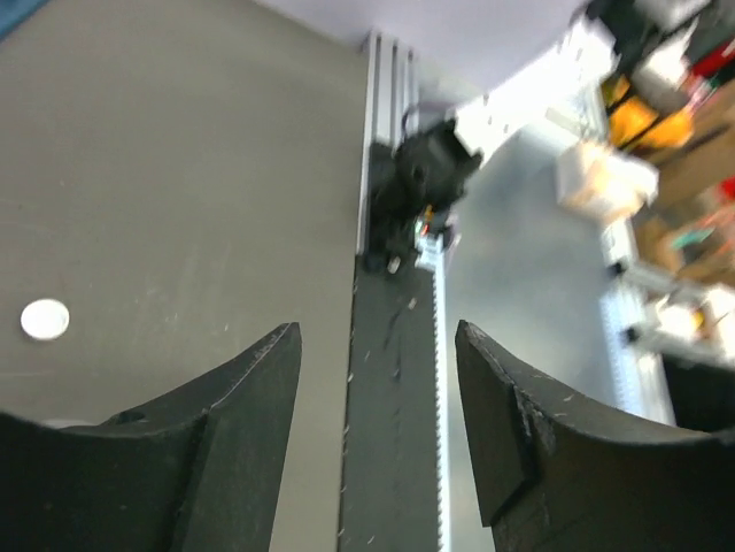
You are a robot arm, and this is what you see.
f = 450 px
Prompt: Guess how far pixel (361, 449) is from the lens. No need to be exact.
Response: The estimated depth of pixel (361, 449) from the camera is 461 mm.

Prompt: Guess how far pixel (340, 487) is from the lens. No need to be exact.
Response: The estimated depth of pixel (340, 487) from the camera is 440 mm.

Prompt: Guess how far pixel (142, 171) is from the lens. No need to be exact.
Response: The estimated depth of pixel (142, 171) from the camera is 450 mm.

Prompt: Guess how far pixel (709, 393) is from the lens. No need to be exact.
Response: The estimated depth of pixel (709, 393) from the camera is 761 mm.

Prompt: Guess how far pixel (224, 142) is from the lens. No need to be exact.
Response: The estimated depth of pixel (224, 142) from the camera is 510 mm.

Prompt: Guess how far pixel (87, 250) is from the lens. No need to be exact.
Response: The estimated depth of pixel (87, 250) from the camera is 401 mm.

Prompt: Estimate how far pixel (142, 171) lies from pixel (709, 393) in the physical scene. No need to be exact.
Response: The direct distance between pixel (709, 393) and pixel (142, 171) works out to 919 mm.

